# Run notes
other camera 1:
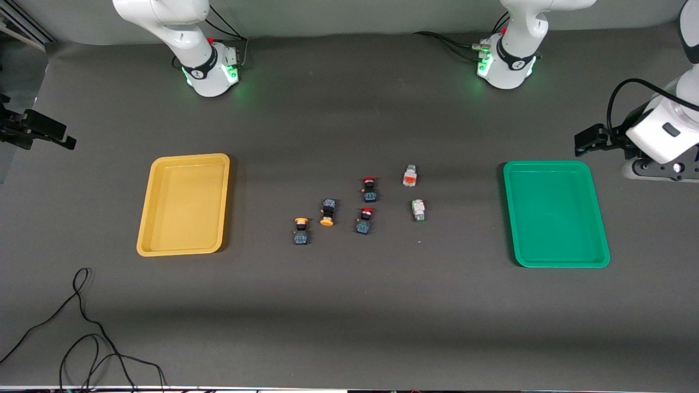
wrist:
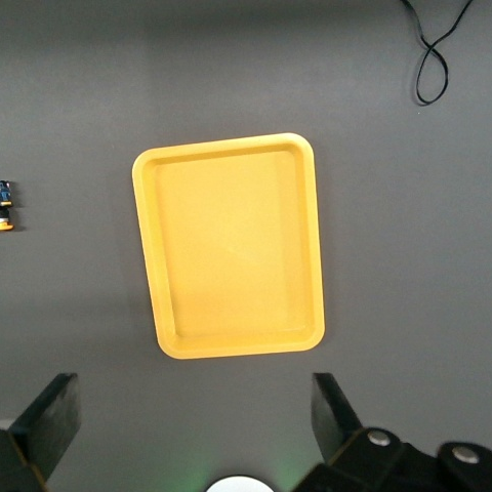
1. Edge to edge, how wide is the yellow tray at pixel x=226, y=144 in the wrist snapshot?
10.4 inches.
